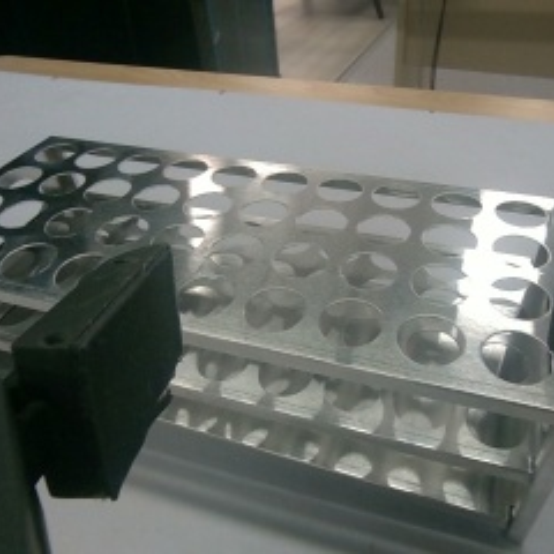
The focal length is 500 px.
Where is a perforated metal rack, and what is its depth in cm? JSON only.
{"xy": [368, 365], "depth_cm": 13.4}
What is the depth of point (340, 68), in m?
2.542
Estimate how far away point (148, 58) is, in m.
1.448
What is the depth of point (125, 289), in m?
0.080
